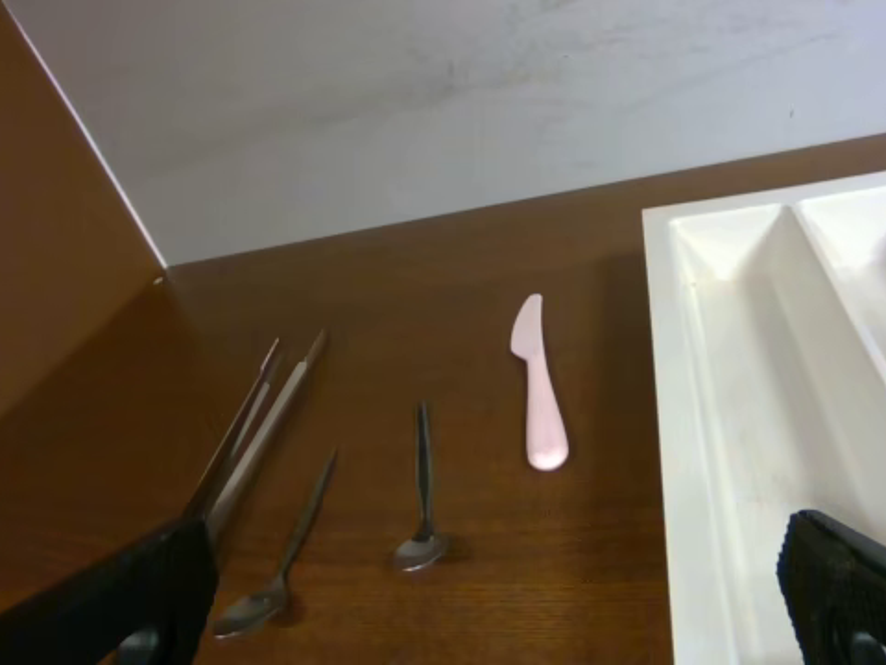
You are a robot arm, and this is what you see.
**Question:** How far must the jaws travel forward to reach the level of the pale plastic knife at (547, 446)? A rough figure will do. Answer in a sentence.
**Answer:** Counting only the direction the gripper points, the pale plastic knife at (547, 446) is ahead of the jaw tips by 19 centimeters.

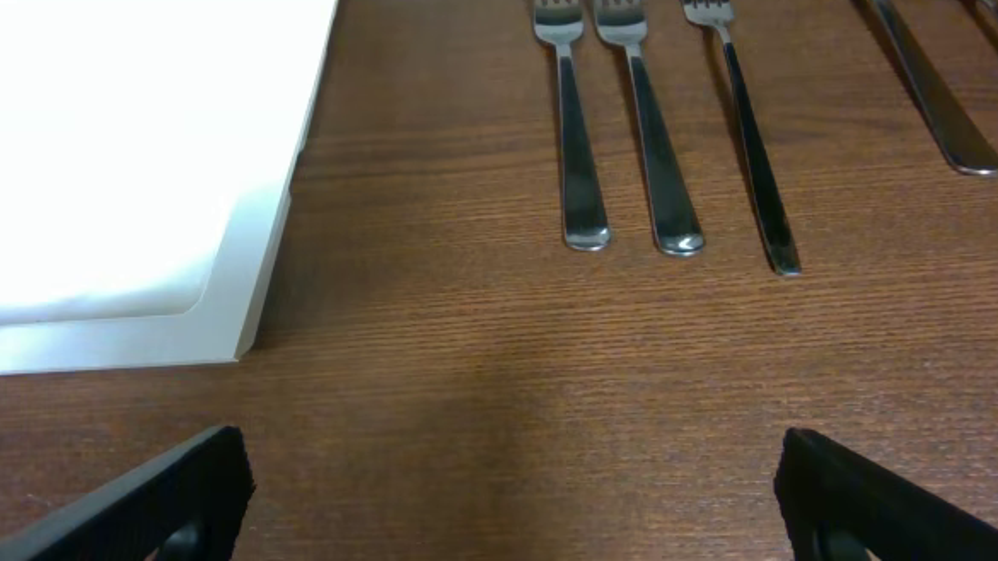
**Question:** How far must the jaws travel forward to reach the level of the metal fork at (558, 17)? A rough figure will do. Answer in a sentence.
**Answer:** Counting only the direction the gripper points, the metal fork at (558, 17) is ahead of the jaw tips by 25 centimeters.

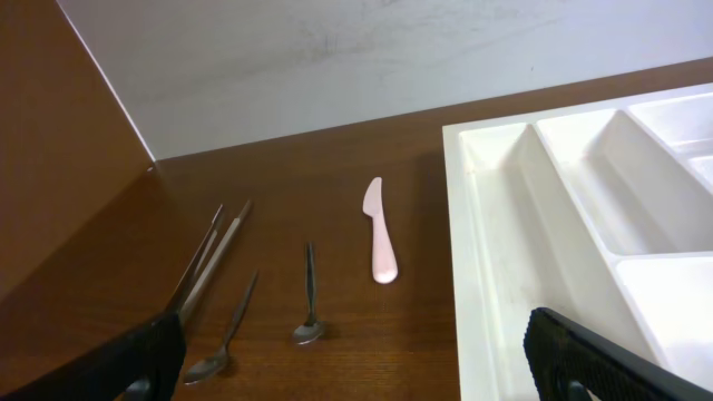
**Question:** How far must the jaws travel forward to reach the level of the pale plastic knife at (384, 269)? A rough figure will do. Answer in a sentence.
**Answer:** Counting only the direction the gripper points, the pale plastic knife at (384, 269) is ahead of the jaw tips by 19 centimeters.

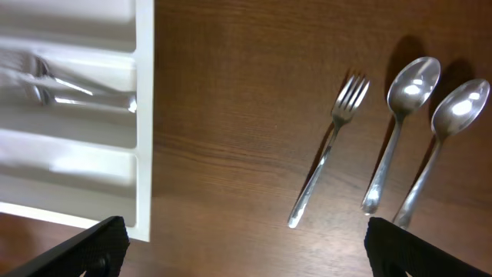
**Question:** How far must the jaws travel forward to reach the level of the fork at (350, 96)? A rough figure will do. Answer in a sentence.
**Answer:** Counting only the direction the gripper points, the fork at (350, 96) is ahead of the jaw tips by 20 centimeters.

